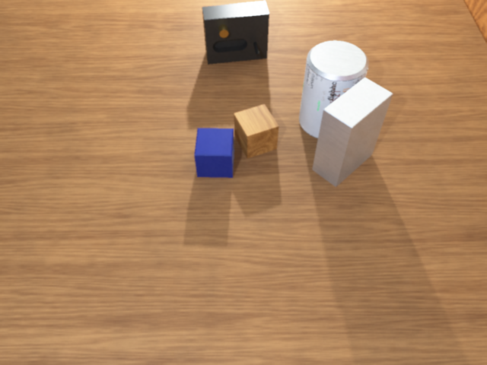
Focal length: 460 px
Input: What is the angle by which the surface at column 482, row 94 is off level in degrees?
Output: ~0°
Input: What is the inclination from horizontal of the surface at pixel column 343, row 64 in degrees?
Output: ~0°
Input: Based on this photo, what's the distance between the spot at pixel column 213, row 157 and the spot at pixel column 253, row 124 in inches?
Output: ~2.8 in
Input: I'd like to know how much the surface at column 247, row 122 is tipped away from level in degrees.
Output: ~0°
